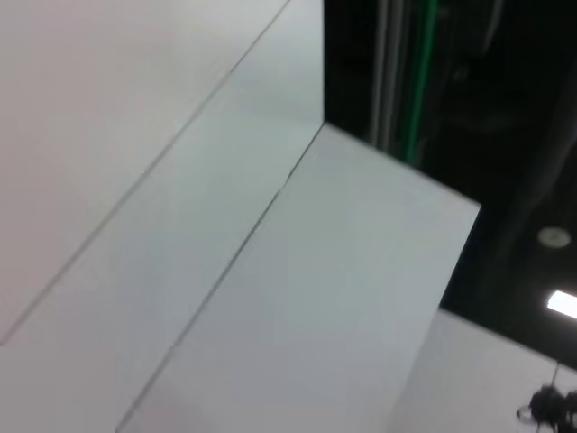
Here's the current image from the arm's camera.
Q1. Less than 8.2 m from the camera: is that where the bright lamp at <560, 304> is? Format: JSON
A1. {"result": true}

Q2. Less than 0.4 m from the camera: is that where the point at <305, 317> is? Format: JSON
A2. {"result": false}

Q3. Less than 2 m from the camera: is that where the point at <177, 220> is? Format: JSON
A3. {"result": true}

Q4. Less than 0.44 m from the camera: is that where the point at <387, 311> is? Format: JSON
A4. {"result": false}

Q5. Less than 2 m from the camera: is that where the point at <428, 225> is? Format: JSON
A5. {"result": true}

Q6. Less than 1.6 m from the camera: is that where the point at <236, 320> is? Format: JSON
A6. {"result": true}

